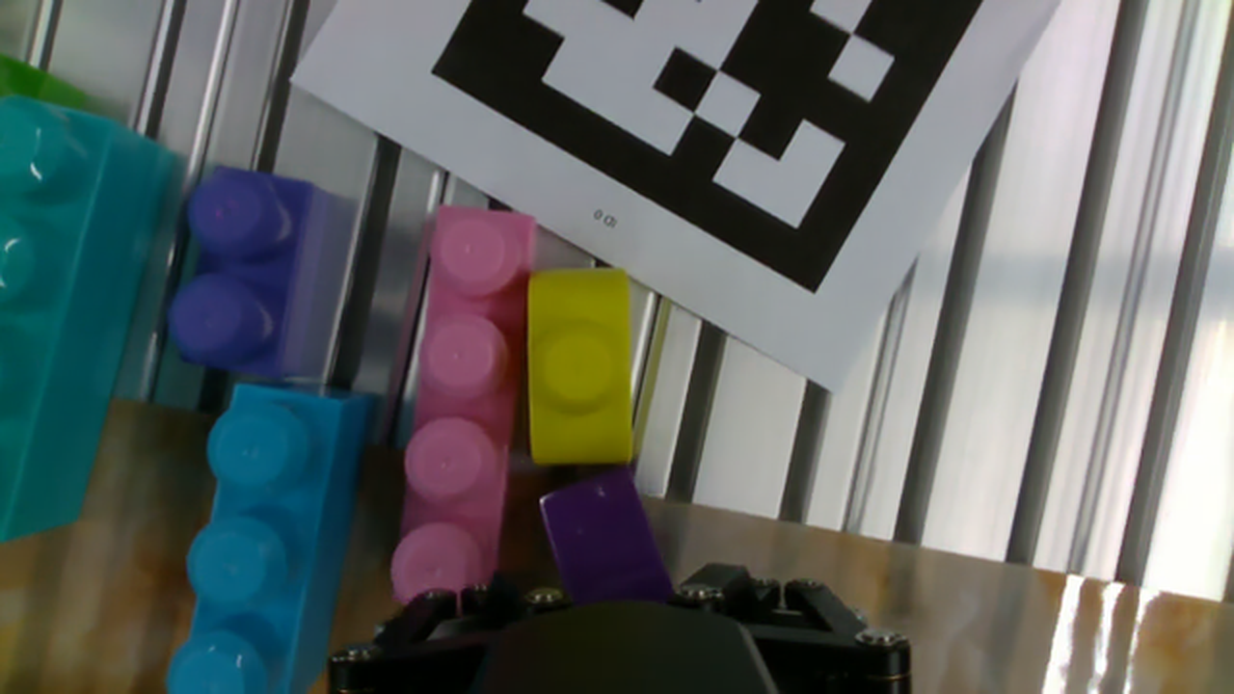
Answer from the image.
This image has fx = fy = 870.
How long is the yellow brick seen at [577, 363]? Measure in centimetres. A rough figure will do.

6

The yellow brick seen at [577, 363] width? Measure in centimetres. A rough figure will do.

3

What depth would a depth sensor at the camera report for the small purple brick seen at [602, 536]? Measure in centimetres. A rough figure will do.

26

Could you work out the distance between the small purple brick seen at [602, 536] and the yellow brick seen at [577, 363]? Measure in centimetres. A rough figure will do.

6

Now find how far the blue brick seen at [265, 534] is from the long pink brick seen at [459, 401]. Measure in centimetres. A rough figure will do.

7

